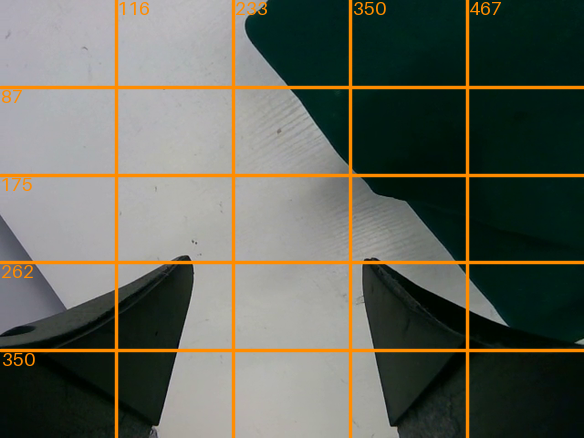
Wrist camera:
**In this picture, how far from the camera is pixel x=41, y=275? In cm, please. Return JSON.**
{"value_cm": 36.0}

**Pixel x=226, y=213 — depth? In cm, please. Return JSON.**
{"value_cm": 26.7}

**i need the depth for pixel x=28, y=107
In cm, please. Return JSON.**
{"value_cm": 29.2}

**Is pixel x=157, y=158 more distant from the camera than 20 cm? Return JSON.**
{"value": true}

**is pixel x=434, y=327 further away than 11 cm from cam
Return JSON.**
{"value": false}

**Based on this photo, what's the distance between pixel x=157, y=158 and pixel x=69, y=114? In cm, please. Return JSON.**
{"value_cm": 8.4}

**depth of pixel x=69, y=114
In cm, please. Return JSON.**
{"value_cm": 28.2}

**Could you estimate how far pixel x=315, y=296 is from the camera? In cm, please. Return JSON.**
{"value_cm": 26.7}

